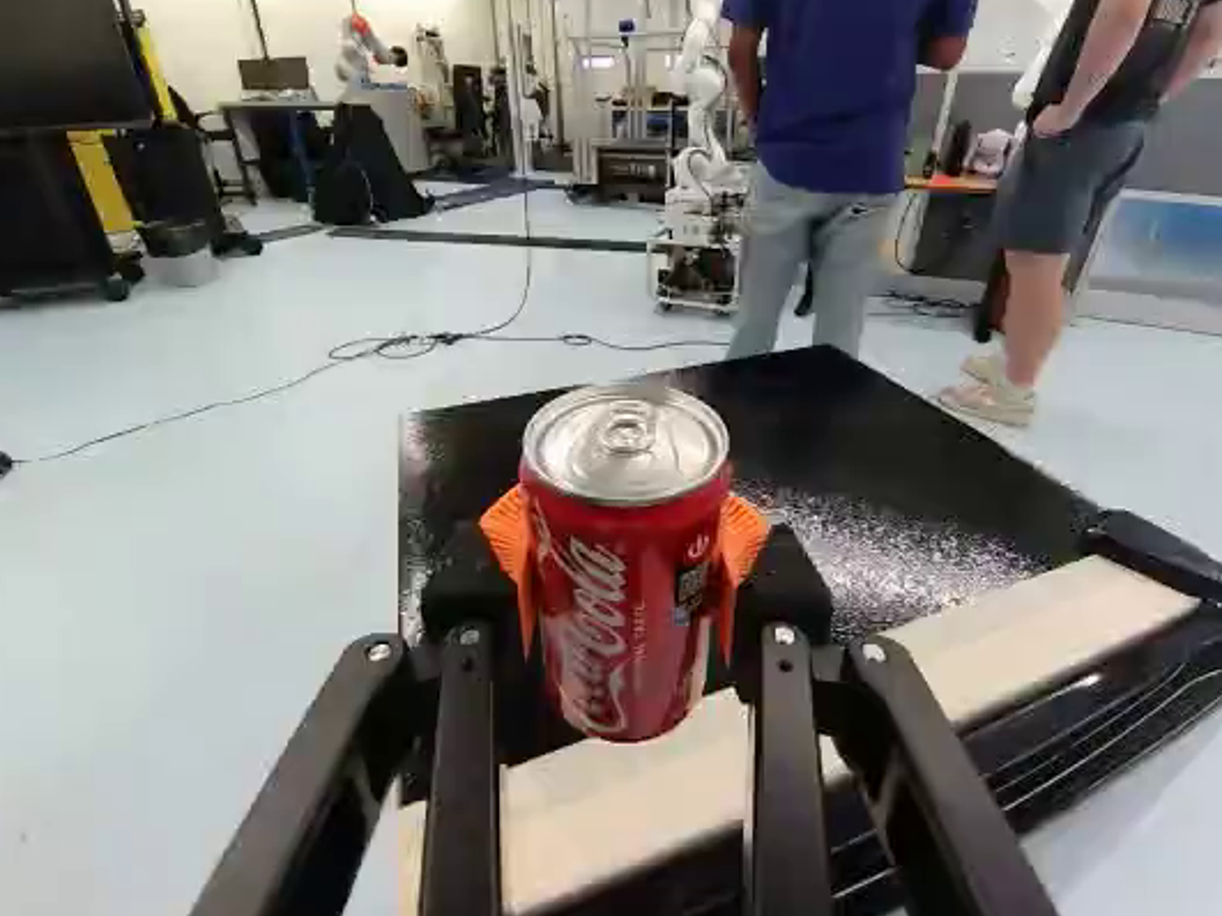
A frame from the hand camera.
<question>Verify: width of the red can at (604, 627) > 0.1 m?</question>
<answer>Nope</answer>
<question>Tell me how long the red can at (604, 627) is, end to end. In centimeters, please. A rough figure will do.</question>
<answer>11</answer>
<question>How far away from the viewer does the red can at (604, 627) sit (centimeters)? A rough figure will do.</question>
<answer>15</answer>
